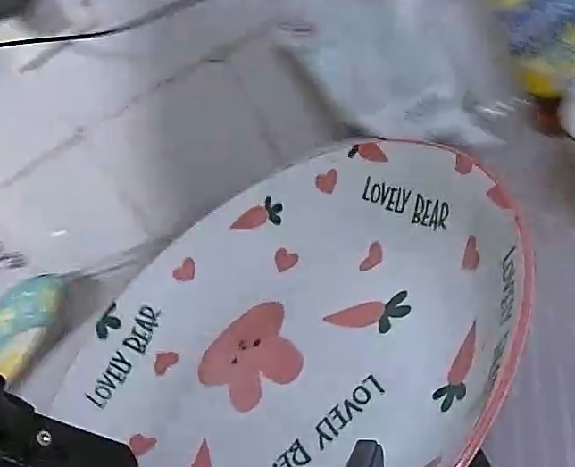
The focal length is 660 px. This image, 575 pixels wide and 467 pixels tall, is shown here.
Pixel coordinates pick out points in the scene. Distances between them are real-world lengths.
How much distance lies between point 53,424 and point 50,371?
25.9 cm

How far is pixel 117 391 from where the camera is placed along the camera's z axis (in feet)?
0.800

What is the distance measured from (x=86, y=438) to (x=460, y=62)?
0.371 m

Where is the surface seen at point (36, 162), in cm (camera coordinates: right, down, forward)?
(-23.7, -6.9, 58.9)

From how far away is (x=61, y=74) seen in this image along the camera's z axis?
53.4 centimetres

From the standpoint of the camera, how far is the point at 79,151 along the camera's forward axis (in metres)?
0.574

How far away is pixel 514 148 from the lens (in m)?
0.430

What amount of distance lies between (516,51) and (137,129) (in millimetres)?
314

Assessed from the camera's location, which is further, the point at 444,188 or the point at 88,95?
the point at 88,95

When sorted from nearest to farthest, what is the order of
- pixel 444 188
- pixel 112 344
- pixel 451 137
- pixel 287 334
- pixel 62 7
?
pixel 444 188, pixel 287 334, pixel 112 344, pixel 451 137, pixel 62 7

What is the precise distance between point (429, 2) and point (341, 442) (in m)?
0.332

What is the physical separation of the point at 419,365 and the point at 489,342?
0.026 metres

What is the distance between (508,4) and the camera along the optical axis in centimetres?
37.3

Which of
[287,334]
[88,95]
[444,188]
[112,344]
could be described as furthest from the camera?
[88,95]

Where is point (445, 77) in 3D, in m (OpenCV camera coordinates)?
(0.102, -0.106, 0.426)

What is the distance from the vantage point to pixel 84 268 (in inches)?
25.61

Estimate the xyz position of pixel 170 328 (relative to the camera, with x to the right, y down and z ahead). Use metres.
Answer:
(-0.046, 0.036, 0.254)

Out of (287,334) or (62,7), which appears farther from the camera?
(62,7)

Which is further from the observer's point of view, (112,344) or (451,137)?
(451,137)

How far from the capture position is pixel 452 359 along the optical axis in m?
0.167

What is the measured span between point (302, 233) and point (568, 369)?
128 millimetres

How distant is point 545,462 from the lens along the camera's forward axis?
0.230 m

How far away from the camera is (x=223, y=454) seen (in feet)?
0.673
